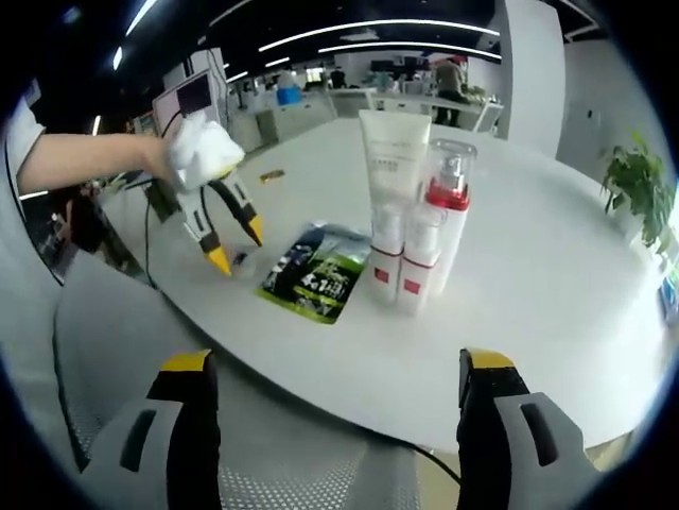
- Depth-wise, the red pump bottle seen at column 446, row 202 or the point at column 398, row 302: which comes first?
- the red pump bottle seen at column 446, row 202
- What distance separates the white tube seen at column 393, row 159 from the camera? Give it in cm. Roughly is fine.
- 17 centimeters
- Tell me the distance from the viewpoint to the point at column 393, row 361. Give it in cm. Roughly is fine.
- 20 centimeters
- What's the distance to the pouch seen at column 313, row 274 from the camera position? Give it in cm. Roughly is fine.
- 29 centimeters
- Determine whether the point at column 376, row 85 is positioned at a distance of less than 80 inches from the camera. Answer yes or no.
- no
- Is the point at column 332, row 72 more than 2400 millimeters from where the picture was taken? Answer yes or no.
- yes
